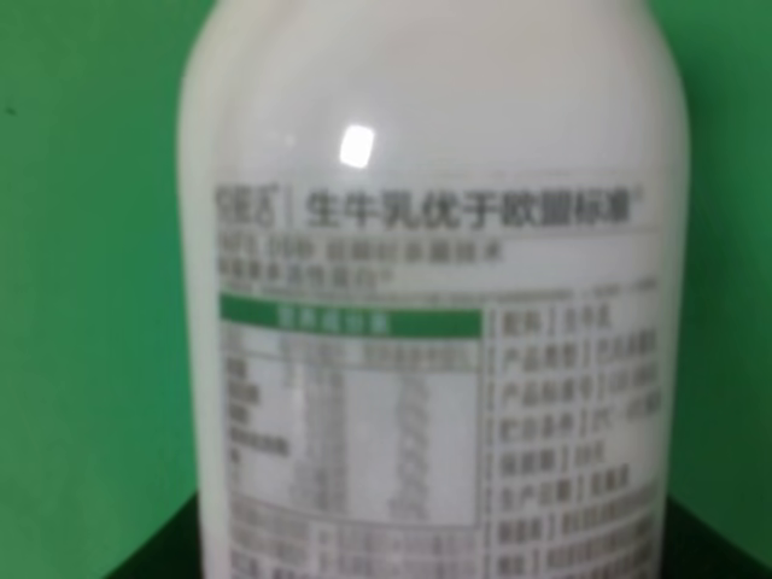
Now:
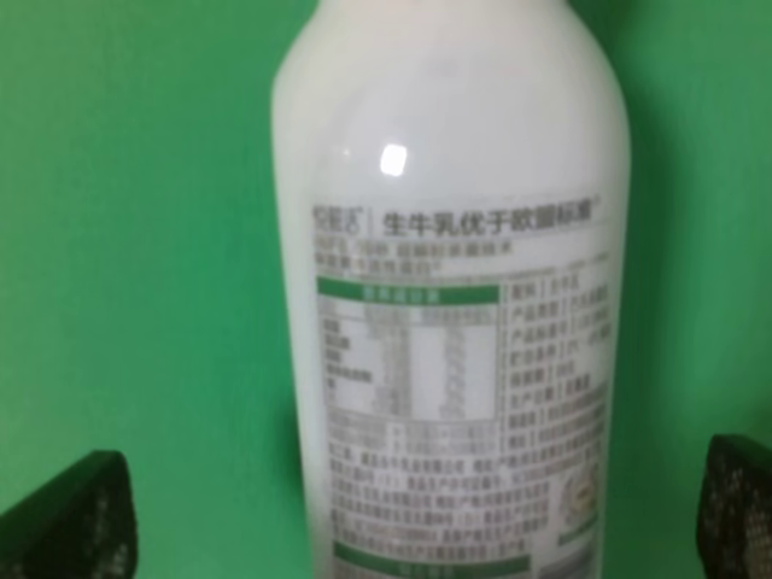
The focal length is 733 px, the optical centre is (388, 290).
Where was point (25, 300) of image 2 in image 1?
[89, 321]
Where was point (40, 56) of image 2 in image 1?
[122, 131]
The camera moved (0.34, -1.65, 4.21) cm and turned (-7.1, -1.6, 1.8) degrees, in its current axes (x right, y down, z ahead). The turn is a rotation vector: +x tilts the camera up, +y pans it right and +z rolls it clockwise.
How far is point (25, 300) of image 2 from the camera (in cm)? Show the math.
Match in image 1: (89, 321)
Lens distortion: small
With the camera's turn undone = (89, 321) rotated by (7.1, 1.6, -1.8) degrees = (112, 239)
Shift in x = 112 - 25 = 87 px
Pixels from centre = 112 - 388 = -276 px
Depth = (focal length · move right - pixels from centre · move ahead) / shift = (733 · 0.34 - (-276) · 4.21) / 87 = (249.22 - (-1161.96)) / 87 = 1411.18 / 87 = 16.2 cm
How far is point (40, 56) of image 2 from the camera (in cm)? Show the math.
Match in image 1: (122, 131)
Lens distortion: small
With the camera's turn undone = (122, 131) rotated by (7.1, 1.6, -1.8) degrees = (130, 43)
Shift in x = 130 - 40 = 90 px
Pixels from centre = 130 - 388 = -258 px
Depth = (focal length · move right - pixels from centre · move ahead) / shift = (733 · 0.34 - (-258) · 4.21) / 90 = (249.22 - (-1086.18)) / 90 = 1335.4 / 90 = 14.8 cm
